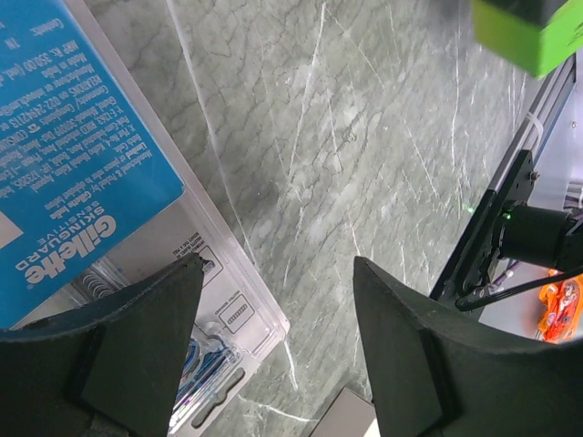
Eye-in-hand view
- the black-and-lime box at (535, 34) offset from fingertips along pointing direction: 12 cm
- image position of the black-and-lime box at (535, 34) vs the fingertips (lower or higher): Higher
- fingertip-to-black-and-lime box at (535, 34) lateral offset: Right 14 cm
